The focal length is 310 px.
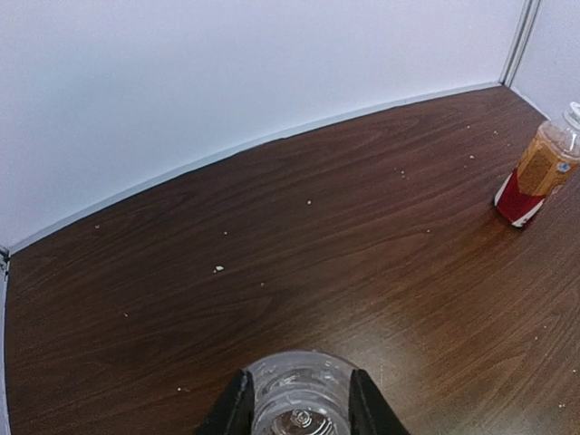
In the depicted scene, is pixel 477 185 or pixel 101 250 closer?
pixel 101 250

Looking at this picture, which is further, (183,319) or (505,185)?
(505,185)

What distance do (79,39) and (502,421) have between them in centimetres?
62.3

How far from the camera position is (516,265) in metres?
0.317

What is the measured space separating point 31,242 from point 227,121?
391 mm

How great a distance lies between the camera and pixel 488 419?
22.4 centimetres

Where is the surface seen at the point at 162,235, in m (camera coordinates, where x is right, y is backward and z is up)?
(-0.175, -0.369, -0.010)

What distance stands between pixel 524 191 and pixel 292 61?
36.1cm

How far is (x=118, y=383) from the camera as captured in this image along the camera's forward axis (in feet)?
0.857

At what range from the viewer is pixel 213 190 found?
0.407 meters

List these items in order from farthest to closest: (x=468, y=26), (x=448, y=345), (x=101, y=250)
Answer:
(x=468, y=26), (x=101, y=250), (x=448, y=345)

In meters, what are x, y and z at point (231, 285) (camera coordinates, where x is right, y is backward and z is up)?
(-0.073, -0.327, -0.064)

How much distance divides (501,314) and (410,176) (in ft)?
0.731

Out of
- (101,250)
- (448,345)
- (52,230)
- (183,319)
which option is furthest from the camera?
(52,230)

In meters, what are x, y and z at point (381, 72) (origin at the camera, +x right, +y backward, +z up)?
(0.144, -0.468, 0.268)

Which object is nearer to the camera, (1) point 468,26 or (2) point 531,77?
(1) point 468,26

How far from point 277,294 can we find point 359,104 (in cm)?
36.8

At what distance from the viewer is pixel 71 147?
1.098 feet

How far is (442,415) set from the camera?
0.234 meters

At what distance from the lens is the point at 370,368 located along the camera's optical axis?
26.9cm

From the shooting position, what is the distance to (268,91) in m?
0.420

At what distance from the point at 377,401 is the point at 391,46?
0.520 meters

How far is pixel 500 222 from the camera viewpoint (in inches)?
13.99
